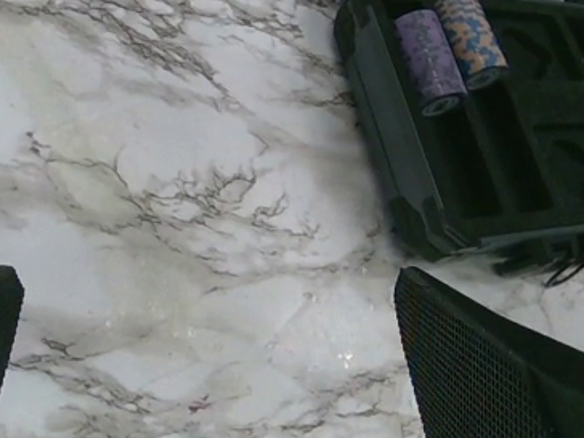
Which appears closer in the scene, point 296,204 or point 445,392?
point 445,392

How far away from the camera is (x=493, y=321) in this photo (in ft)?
0.366

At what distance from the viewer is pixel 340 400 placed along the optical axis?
41.0 cm

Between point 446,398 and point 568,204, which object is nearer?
point 446,398

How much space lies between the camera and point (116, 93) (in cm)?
39.0

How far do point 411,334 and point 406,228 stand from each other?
29.7 cm

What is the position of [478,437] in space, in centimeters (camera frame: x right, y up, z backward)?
(3.0, -3.5, -10.6)

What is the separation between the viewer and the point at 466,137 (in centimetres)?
45.8

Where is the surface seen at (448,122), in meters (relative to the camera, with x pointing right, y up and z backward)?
(0.113, 0.070, -0.466)

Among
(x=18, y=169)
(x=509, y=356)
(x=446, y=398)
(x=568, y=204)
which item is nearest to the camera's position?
(x=509, y=356)

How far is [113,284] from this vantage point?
1.169ft

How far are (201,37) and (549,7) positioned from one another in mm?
317

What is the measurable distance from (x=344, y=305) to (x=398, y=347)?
50 millimetres

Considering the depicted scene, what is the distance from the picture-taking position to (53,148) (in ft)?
1.182

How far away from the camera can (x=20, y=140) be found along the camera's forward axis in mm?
351

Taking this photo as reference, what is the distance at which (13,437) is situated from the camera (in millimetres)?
309

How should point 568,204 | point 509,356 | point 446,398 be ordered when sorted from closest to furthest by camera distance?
point 509,356
point 446,398
point 568,204

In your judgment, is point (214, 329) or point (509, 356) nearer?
point (509, 356)

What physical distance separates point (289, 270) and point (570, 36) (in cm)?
34.0

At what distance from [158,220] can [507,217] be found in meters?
0.234

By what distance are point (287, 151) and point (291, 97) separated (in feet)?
0.145

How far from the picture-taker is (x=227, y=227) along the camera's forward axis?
0.403 metres

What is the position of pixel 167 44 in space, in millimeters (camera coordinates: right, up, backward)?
(-85, 119, -420)
